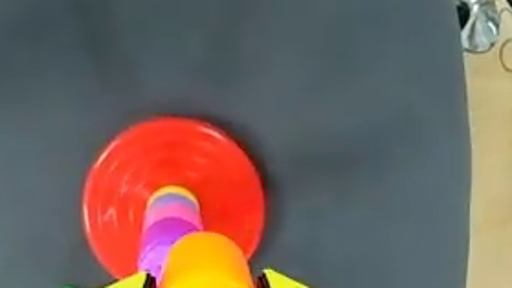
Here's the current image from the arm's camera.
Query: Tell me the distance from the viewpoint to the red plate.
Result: 13.7 in
